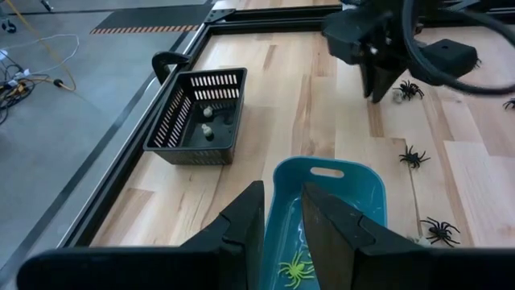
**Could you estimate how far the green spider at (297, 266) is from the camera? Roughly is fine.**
around 250mm

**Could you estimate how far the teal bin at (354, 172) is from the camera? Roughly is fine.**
around 255mm

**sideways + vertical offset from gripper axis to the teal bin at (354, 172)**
right 82mm, down 55mm

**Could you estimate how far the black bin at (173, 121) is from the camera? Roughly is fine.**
around 375mm

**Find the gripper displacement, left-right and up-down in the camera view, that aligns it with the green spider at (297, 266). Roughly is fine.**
right 26mm, down 138mm

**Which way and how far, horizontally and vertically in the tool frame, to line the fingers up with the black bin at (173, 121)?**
left 135mm, down 37mm

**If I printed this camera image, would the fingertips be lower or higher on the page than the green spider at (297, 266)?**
higher

